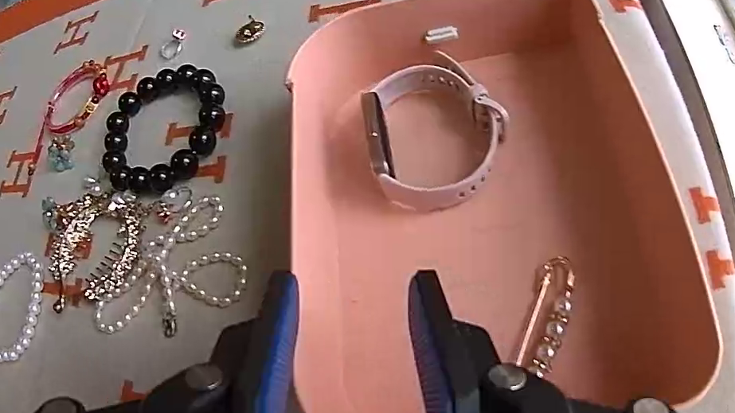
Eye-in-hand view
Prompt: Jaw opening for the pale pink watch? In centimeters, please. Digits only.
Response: 5.8

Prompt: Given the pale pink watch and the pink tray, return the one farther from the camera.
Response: pale pink watch

